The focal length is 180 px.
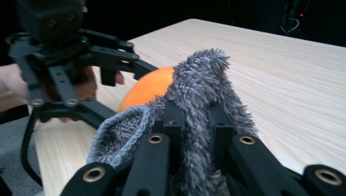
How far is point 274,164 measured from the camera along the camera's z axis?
0.055 m

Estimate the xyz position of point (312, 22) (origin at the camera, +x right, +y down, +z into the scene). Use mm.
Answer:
(1226, -663, 1548)

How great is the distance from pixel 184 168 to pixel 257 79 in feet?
1.023

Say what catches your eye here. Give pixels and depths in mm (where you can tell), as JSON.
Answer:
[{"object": "ball", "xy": [147, 87]}, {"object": "grey fuzzy cloth", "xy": [200, 93], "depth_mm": 85}]

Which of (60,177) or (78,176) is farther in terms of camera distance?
(60,177)

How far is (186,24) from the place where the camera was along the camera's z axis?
66.9 centimetres

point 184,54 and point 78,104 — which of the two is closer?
point 78,104

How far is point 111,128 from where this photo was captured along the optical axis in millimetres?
98

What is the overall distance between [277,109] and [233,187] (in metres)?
0.249

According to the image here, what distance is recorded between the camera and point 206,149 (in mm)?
76

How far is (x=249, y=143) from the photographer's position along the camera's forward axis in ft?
0.218

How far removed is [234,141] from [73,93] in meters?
0.128

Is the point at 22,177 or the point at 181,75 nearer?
the point at 181,75

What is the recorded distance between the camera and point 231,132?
72mm

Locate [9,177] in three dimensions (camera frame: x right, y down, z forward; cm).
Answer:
(-94.9, 46.3, 102.8)

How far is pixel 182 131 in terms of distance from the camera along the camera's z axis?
7.4 cm

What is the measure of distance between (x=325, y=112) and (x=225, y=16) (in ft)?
4.698

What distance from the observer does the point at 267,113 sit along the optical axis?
0.266m
